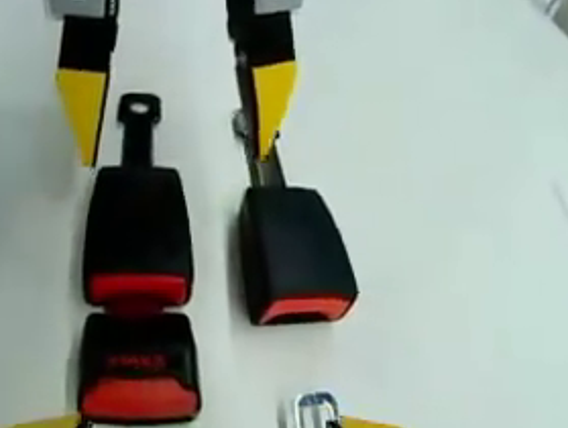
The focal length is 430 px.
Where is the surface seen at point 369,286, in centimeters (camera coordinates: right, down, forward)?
(5.2, 4.2, 25.3)

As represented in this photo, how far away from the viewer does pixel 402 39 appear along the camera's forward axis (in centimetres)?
47.1

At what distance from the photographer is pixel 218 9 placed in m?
0.392

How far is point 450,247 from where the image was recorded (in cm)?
29.5

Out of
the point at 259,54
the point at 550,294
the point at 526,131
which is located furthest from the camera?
the point at 526,131

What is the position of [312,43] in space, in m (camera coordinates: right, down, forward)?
(0.033, -0.163, 0.397)

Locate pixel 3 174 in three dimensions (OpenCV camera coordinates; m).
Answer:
(-0.164, -0.024, 0.216)

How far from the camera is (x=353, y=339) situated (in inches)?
9.04

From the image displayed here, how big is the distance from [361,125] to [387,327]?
168 millimetres

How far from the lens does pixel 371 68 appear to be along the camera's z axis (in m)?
0.404

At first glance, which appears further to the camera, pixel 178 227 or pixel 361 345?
pixel 361 345

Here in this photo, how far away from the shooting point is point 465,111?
419 mm

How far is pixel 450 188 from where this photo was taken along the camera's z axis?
0.333 meters

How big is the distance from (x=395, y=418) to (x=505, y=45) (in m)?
0.637

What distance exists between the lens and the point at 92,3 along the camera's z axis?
140 mm

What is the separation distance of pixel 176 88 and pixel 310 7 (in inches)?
9.22

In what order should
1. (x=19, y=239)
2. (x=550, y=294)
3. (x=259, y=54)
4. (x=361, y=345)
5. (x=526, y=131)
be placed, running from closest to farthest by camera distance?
(x=259, y=54) → (x=19, y=239) → (x=361, y=345) → (x=550, y=294) → (x=526, y=131)

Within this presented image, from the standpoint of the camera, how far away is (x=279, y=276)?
20.1 cm

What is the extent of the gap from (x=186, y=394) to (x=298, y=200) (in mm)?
118

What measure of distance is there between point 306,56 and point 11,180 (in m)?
0.275

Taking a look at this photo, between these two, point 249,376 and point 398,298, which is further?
point 398,298

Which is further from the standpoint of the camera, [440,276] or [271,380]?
[440,276]

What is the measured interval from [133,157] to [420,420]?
0.226 m
